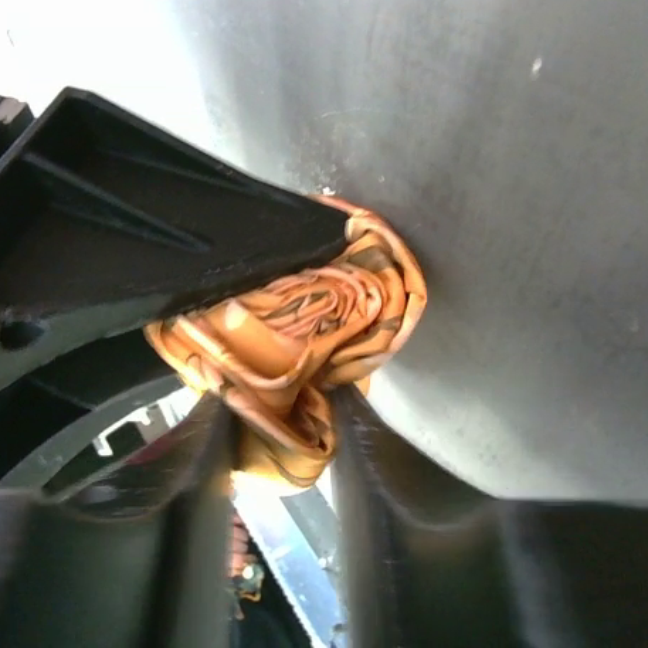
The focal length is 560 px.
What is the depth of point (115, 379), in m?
0.159
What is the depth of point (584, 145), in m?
0.082
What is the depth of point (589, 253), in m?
0.090
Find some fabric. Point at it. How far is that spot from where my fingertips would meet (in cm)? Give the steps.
Where the fingertips would meet: at (287, 388), depth ~ 14.9 cm
Fabric: at (306, 335), depth ~ 12.5 cm
Ahead = object depth - fingertip depth = 12.5 - 14.9 = -2.4 cm
Right of the fingertips ~ 0.5 cm
Down from the fingertips ~ -1.5 cm
Straight-line distance = sqrt(ahead**2 + right**2 + down**2) = sqrt((-2.4)**2 + 0.5**2 + (-1.5)**2) = 2.9 cm
